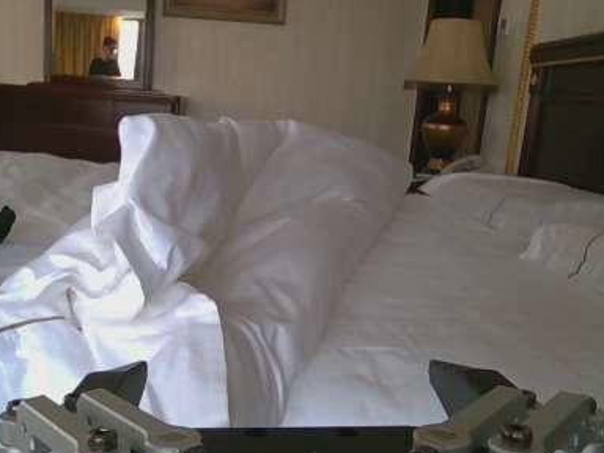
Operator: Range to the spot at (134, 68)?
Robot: 399.9 cm.
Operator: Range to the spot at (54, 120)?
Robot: 358.2 cm.
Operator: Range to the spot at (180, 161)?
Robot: 63.2 cm.
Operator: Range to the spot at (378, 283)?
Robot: 115.2 cm.
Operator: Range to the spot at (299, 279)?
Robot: 86.0 cm.
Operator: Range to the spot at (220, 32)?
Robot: 405.7 cm.
